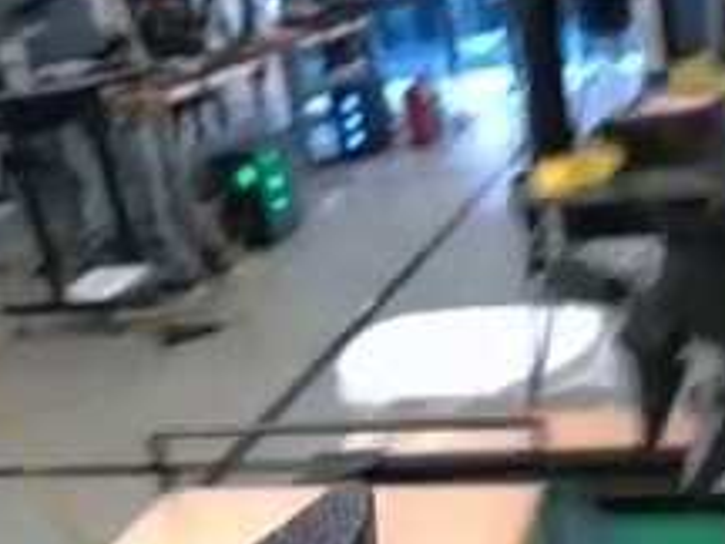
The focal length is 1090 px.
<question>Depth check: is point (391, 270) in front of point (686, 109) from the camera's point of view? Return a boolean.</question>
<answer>False</answer>
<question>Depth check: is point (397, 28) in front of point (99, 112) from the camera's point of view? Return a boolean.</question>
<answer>False</answer>
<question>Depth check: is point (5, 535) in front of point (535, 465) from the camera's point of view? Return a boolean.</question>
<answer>False</answer>
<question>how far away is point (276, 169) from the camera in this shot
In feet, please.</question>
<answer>Relative to the camera, point (276, 169) sits at a depth of 15.4 ft.</answer>
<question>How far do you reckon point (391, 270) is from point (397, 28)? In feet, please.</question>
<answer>Straight-line distance, point (391, 270) to point (397, 28): 5.9 ft.</answer>
